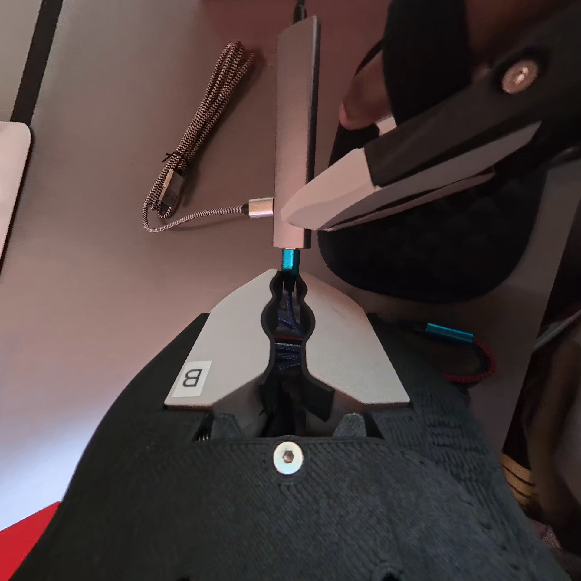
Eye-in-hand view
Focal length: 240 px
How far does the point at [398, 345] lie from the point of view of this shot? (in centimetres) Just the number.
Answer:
8.6
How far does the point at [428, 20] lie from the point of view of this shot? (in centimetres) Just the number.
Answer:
6.5
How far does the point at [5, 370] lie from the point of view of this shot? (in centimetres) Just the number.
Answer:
29.5
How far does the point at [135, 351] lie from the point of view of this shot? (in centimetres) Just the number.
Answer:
23.8
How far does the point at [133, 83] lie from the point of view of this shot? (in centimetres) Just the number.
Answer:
26.5
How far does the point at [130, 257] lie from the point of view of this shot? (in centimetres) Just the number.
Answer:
24.9
